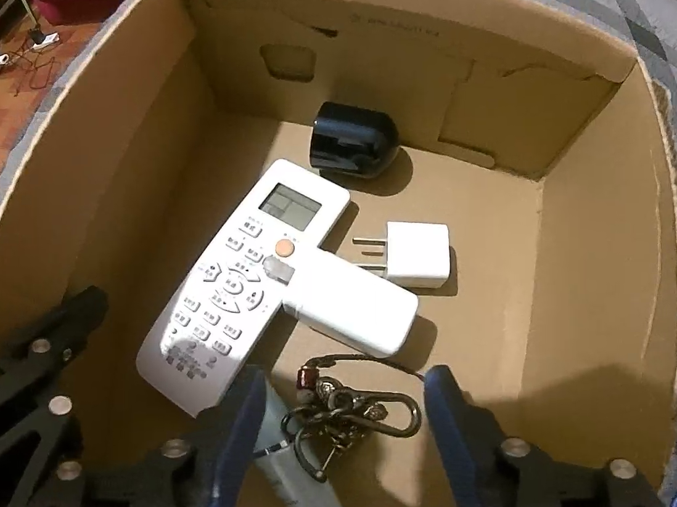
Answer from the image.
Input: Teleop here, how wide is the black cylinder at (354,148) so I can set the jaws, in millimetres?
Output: I'd estimate 43 mm.
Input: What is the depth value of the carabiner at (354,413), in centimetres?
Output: Its depth is about 16.5 cm.
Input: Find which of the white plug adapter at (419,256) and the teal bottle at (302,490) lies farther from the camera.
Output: The more distant is the white plug adapter.
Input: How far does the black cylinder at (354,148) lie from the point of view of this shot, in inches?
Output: 7.1 in, roughly.
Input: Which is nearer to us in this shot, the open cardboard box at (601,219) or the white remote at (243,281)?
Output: Should be the open cardboard box.
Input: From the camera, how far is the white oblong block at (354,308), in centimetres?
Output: Roughly 14.6 cm.
